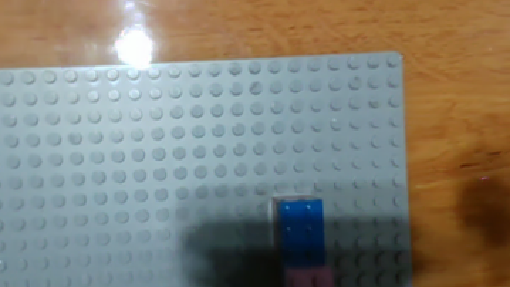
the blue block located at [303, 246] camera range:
22.5 cm
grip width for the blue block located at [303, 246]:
1.5 cm
